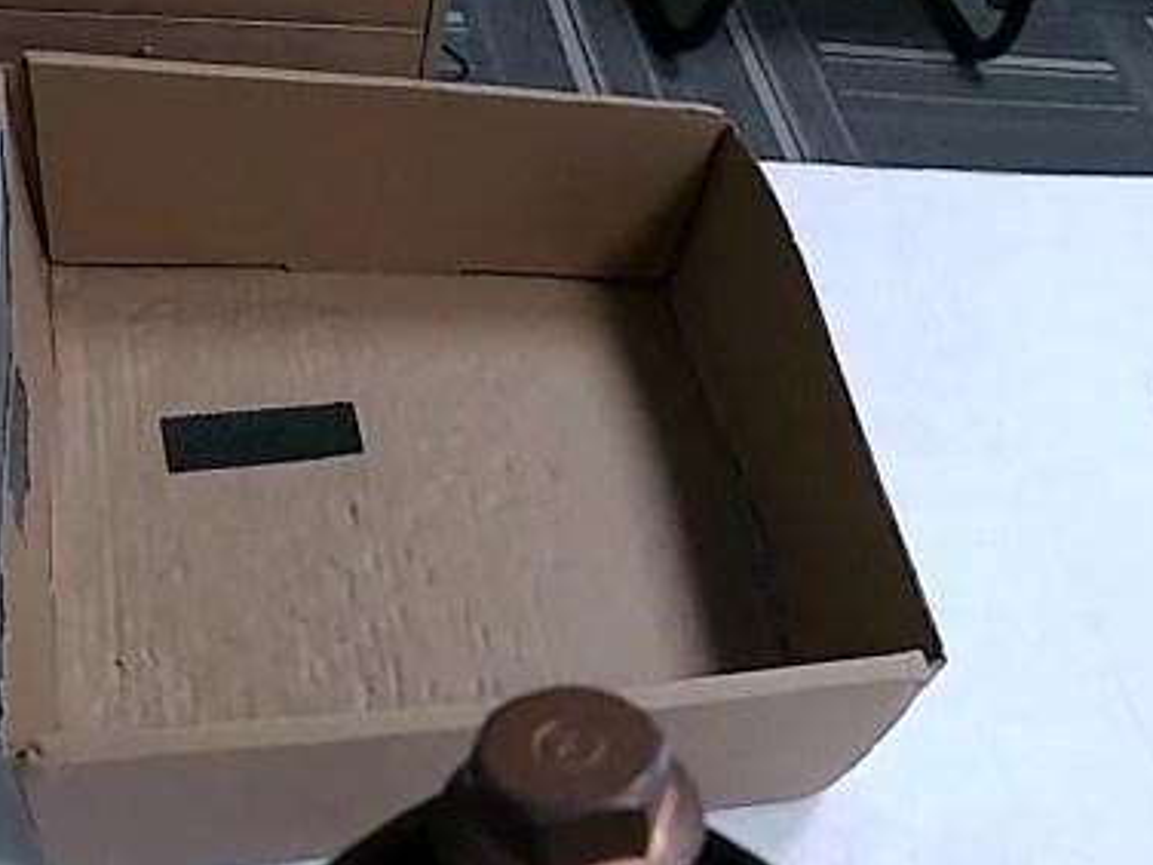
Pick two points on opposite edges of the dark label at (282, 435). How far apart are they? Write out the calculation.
Physical size ≈ 5.0 cm
Endpoints: (164, 445), (360, 429)
Size in the image = √((360 - 164)² + (445 - 429)²) = 197 px
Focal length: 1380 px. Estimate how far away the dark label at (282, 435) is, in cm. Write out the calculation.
Distance from the camera = focal length × physical size / size in the image = 1380 × 5.0 / 197 = 35.0 cm
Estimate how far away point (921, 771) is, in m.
0.360
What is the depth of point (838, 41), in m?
1.740
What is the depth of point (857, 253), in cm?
46.9
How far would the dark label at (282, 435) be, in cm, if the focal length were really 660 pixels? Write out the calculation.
Distance from the camera = focal length × physical size / size in the image = 660 × 5.0 / 197 = 16.8 cm
